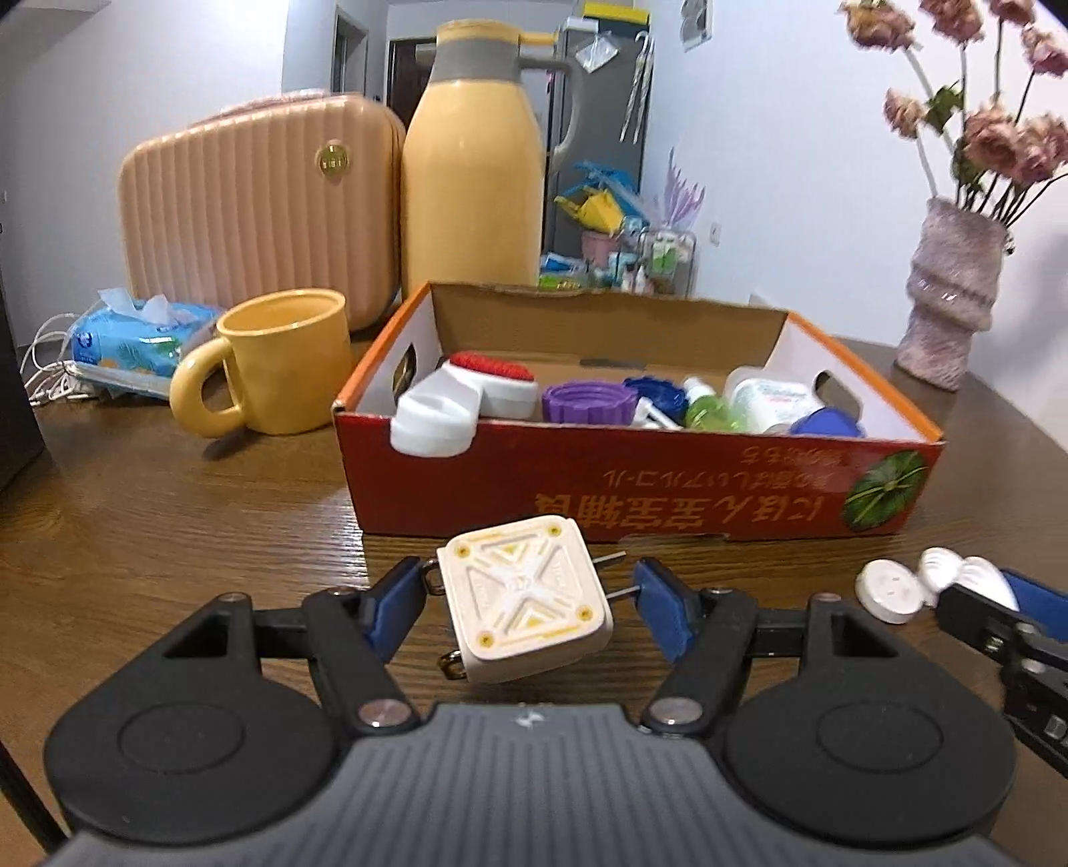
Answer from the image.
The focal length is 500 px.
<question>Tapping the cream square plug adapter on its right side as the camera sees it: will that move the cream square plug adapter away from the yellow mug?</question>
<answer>No</answer>
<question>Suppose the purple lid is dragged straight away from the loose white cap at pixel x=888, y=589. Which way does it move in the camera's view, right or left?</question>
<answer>Left</answer>
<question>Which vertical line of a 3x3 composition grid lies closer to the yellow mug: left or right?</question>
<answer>Left</answer>
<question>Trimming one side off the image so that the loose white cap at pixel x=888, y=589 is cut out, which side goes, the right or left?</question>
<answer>Right</answer>
